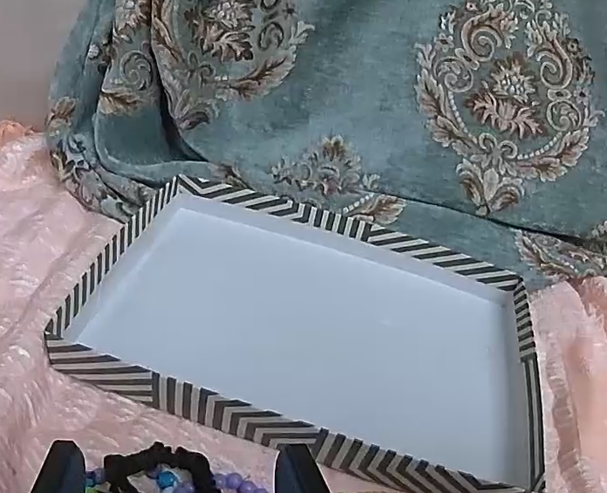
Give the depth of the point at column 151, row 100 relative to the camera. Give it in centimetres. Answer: 50.5 cm.
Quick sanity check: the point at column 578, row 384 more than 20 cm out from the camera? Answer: Yes.
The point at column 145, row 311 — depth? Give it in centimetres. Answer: 37.8 cm.
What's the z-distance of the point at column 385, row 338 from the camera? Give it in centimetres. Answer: 40.5 cm.
